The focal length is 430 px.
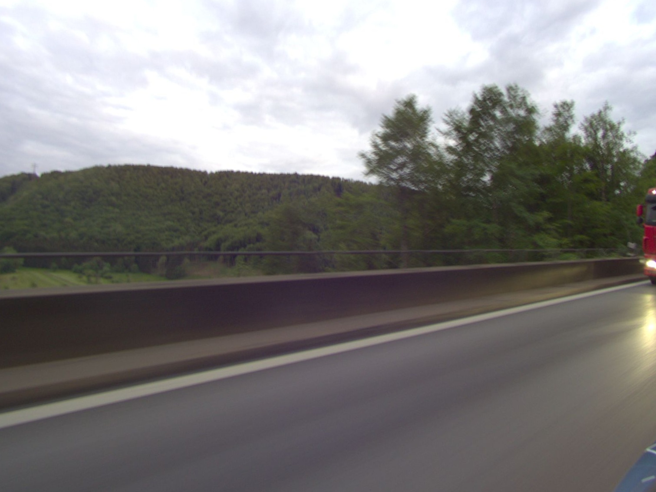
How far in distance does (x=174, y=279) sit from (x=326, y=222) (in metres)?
45.1

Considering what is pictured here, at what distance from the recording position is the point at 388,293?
8.16 metres

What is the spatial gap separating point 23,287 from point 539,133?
57.8m

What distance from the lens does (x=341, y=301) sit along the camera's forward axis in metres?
7.29

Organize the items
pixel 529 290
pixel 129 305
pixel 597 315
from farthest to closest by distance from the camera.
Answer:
pixel 529 290
pixel 597 315
pixel 129 305

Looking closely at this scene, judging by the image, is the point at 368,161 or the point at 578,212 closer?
the point at 368,161

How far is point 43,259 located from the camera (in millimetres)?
4647

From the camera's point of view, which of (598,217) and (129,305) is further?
(598,217)

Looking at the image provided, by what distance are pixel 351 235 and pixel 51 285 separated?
158 feet

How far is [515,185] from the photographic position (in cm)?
4065

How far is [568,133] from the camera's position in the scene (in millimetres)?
48855

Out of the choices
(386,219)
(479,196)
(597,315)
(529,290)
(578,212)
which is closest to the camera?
(597,315)

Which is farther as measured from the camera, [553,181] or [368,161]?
[553,181]

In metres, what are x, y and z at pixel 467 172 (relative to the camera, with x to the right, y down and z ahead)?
(15.07, -7.70, 46.99)

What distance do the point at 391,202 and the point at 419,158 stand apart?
594 cm

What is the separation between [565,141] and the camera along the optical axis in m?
49.1

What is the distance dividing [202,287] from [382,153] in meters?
44.2

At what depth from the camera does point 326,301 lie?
7082 millimetres

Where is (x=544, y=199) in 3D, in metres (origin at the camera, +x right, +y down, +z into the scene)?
(26.53, -5.53, 53.81)

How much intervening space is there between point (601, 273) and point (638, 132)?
50.1 m

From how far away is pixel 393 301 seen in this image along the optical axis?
818cm

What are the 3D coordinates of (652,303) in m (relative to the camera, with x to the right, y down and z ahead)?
(7.75, 1.32, 10.58)

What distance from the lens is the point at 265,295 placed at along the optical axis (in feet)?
20.6
